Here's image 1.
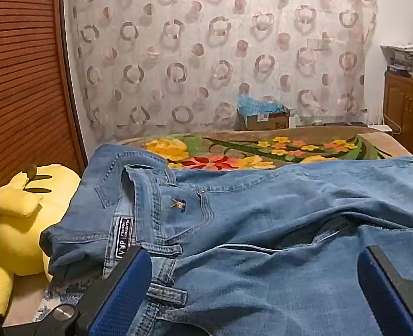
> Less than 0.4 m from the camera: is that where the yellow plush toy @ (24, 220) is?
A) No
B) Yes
A)
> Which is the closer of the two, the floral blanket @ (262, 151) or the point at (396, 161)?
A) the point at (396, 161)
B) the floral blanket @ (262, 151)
A)
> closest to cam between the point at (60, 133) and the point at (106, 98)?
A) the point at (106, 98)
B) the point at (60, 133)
B)
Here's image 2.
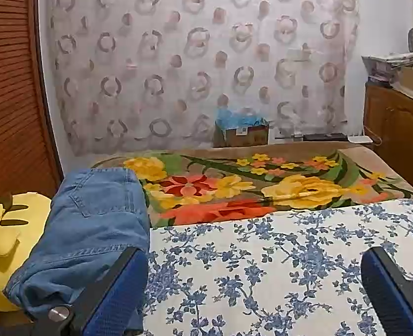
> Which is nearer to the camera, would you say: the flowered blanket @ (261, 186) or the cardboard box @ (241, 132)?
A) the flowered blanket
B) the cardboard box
A)
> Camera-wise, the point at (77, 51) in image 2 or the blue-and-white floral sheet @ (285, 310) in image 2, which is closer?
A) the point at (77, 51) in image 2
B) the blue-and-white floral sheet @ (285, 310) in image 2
B)
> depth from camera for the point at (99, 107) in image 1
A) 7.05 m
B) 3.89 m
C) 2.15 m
C)
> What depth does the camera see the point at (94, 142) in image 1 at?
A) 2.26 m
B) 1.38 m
A)
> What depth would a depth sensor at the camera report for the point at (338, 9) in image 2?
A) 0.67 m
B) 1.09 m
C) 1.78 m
C)
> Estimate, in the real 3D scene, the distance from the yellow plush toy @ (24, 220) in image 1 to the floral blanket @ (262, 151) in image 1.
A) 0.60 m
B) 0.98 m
B)
